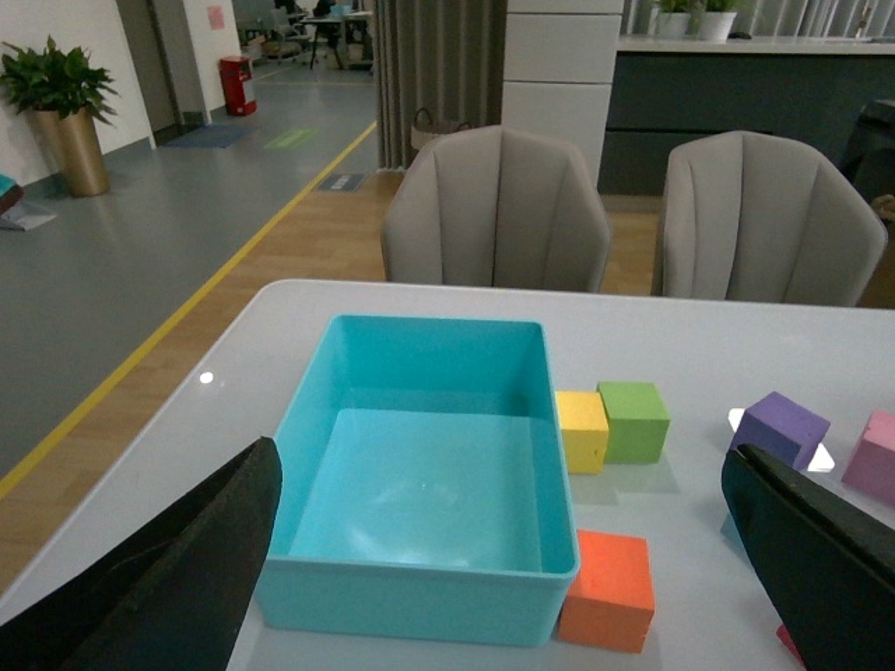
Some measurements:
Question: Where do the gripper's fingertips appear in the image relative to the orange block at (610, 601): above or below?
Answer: above

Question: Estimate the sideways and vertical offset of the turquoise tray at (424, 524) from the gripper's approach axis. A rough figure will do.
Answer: left 29 millimetres / down 330 millimetres

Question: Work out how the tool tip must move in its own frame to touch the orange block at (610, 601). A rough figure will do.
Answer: right 104 millimetres / down 277 millimetres / forward 165 millimetres

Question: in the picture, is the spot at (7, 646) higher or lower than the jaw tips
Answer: lower

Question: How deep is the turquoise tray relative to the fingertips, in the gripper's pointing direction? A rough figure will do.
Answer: 282 millimetres

